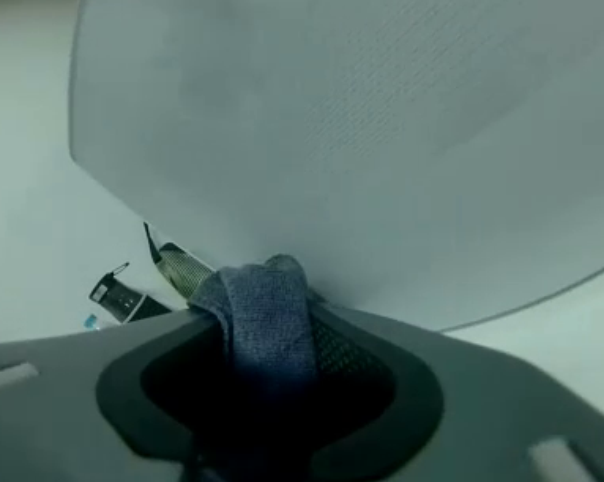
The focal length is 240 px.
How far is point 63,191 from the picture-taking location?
451 mm

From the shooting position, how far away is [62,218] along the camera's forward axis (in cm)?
43.8

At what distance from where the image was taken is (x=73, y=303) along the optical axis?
416 mm

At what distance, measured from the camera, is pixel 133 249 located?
547 mm

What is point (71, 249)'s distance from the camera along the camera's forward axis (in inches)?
17.40
